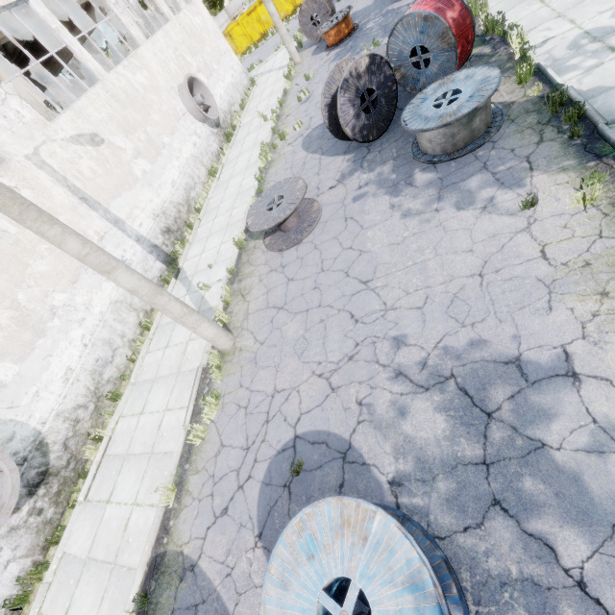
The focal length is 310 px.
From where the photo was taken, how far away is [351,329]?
19.8 ft

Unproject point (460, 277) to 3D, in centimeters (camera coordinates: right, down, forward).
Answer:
(268, -53, 538)

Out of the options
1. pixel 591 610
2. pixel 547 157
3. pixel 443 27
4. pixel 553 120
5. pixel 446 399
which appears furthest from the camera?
pixel 443 27

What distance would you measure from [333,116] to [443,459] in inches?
365

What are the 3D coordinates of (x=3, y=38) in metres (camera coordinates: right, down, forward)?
(-11.75, -10.38, 11.88)

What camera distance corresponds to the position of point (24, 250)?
328 inches

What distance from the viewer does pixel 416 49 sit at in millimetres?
8570

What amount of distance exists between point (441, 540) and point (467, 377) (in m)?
2.07

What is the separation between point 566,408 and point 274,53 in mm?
30122

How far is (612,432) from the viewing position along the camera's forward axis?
11.1ft

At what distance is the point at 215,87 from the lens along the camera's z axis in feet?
60.8

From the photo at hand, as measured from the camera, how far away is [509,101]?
7117 millimetres

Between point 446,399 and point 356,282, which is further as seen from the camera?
point 356,282

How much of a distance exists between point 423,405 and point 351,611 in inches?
99.5

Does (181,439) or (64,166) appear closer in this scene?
(181,439)

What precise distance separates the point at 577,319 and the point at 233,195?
12.3 metres

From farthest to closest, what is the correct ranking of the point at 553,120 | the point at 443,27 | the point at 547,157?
the point at 443,27
the point at 553,120
the point at 547,157

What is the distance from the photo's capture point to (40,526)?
7.25 meters

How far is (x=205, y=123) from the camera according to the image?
16.7 meters

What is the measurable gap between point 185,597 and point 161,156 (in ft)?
48.5

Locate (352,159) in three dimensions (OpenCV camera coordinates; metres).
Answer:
(1.38, -4.58, 9.49)

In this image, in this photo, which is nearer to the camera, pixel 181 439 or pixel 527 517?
pixel 527 517

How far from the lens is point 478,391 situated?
169 inches
